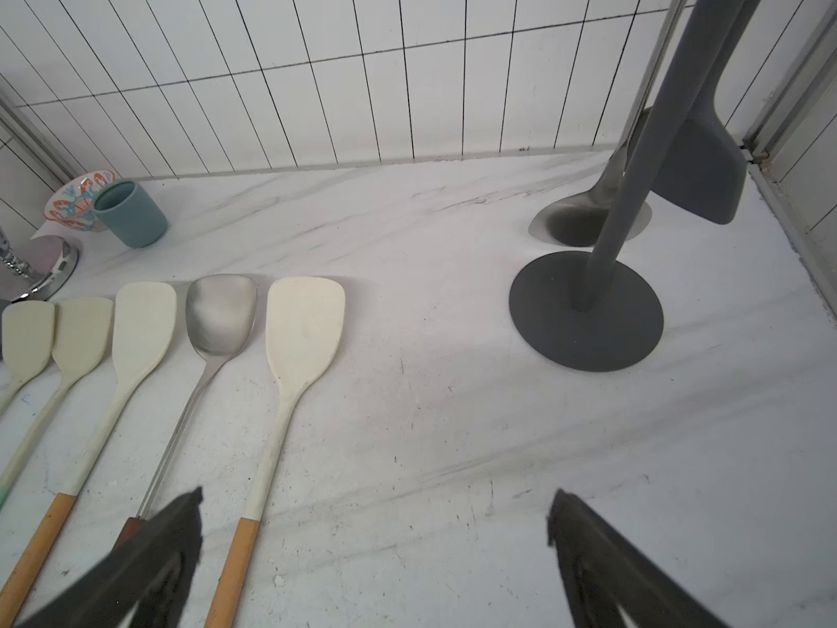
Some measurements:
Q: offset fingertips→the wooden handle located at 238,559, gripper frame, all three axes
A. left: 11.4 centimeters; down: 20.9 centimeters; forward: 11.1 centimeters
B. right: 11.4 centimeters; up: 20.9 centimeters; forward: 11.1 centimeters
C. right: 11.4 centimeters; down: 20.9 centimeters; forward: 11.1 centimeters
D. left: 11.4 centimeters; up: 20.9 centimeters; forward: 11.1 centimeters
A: A
